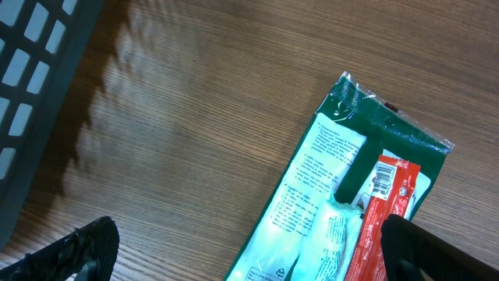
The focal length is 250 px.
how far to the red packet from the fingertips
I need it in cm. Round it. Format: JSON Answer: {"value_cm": 18}
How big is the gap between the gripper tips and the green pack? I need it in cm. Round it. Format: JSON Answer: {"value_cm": 20}
